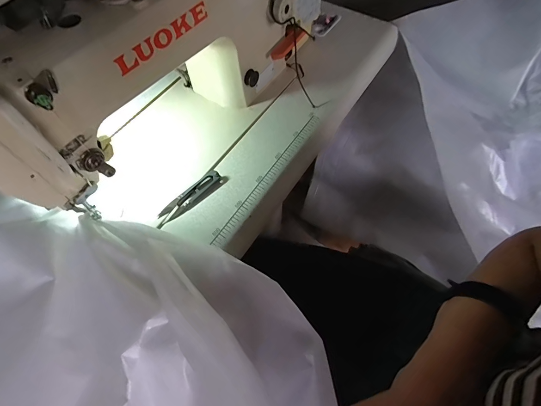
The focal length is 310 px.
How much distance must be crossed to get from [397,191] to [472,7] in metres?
0.388

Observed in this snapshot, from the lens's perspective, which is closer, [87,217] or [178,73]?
[87,217]

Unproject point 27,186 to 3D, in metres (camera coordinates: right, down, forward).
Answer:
(-0.225, -0.016, 0.287)

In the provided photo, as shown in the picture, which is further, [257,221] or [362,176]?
[362,176]

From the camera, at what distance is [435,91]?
26.94 inches

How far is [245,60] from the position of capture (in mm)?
478

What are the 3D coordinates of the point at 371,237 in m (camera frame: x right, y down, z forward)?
(0.237, 0.082, 0.731)

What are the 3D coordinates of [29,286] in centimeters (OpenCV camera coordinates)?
(-25.9, 9.0, 33.4)

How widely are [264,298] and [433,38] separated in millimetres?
804

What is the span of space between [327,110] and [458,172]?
300 millimetres

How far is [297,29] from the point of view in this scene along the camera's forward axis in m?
0.487

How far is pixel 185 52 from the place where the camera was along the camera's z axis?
1.171 feet

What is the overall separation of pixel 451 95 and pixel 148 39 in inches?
25.25

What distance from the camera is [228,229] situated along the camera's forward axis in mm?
424

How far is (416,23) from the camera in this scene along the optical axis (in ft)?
2.557

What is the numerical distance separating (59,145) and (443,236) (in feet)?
2.189

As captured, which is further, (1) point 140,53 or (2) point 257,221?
(2) point 257,221

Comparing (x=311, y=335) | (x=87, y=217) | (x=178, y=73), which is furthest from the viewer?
(x=178, y=73)

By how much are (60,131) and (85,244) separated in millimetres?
160

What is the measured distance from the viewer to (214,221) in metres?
0.429

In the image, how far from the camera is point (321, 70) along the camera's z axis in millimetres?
603

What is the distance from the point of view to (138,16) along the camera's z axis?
30.8cm

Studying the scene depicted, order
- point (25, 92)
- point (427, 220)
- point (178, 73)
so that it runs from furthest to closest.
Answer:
point (427, 220)
point (178, 73)
point (25, 92)
